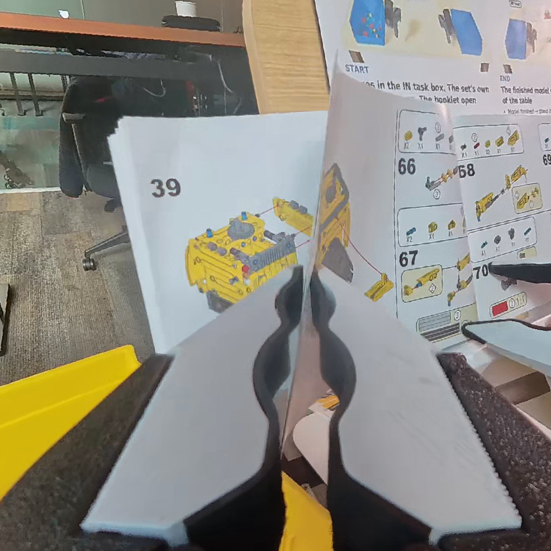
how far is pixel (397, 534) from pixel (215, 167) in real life 158 mm
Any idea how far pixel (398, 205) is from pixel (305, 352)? 97 mm
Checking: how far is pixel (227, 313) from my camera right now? 111 mm
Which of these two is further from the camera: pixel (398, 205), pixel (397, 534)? Pixel (398, 205)
